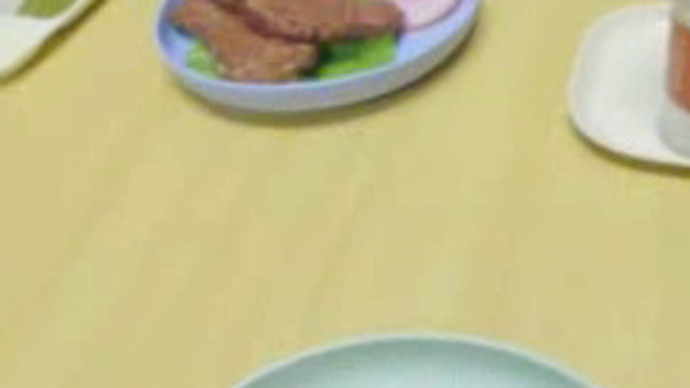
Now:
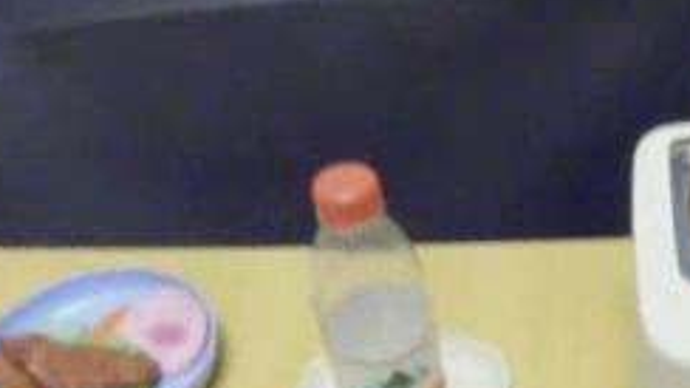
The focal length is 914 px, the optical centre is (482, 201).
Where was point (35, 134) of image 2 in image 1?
out of view
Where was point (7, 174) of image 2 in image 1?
out of view
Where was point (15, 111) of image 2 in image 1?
out of view
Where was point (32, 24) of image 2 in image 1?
out of view
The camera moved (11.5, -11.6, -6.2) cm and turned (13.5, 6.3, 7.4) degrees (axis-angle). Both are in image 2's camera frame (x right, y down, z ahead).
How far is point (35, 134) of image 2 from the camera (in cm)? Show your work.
Same point in image 1: out of view, so can't triangulate
Estimated depth ≈ 82.0 cm
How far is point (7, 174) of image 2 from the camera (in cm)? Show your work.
Same point in image 1: out of view, so can't triangulate
Estimated depth ≈ 84.3 cm
